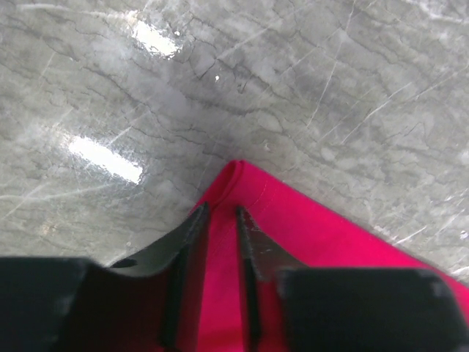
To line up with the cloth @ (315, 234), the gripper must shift right.
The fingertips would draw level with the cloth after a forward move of 5 mm.
